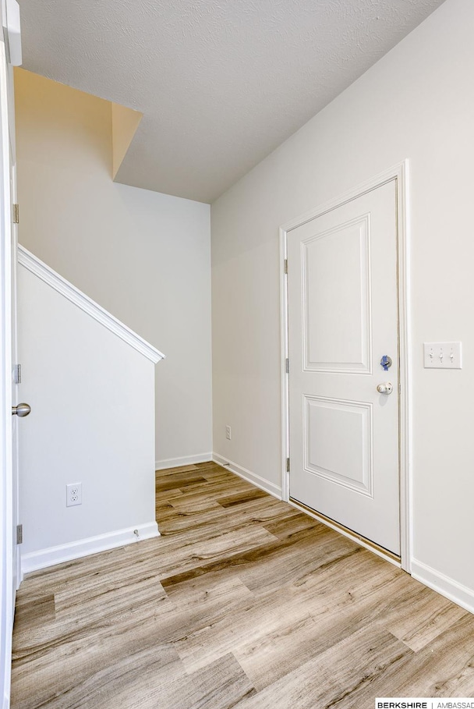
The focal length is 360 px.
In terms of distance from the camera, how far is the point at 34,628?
1.40 meters

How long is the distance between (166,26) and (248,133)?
34.9 inches

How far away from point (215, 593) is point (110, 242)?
2713 millimetres

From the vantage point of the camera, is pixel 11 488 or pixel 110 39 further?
pixel 110 39

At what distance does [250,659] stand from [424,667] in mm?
585

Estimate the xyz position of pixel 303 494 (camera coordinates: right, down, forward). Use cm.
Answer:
(45, 95, 241)

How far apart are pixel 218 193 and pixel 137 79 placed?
56.2 inches

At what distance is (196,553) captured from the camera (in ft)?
6.28

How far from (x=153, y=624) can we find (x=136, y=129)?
2.75m

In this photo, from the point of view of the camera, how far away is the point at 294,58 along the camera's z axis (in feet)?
5.90

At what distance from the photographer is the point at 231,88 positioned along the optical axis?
2.00 metres

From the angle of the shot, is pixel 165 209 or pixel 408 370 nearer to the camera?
pixel 408 370

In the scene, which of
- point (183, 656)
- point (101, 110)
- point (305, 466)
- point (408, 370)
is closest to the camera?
point (183, 656)

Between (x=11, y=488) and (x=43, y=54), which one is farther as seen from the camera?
(x=43, y=54)

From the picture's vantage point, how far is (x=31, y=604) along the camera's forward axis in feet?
5.04

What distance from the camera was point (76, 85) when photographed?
203 cm

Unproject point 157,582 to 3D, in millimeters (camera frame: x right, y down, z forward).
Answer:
(-372, 1071, 1679)

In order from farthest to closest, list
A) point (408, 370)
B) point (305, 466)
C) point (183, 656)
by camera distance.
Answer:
point (305, 466) → point (408, 370) → point (183, 656)

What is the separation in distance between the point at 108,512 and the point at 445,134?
2.49 m

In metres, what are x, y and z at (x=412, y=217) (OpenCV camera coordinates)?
(0.83, -0.65, 1.67)

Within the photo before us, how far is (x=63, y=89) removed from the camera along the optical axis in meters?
2.93

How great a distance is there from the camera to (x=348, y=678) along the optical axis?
1.17 m

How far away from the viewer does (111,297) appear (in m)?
3.09
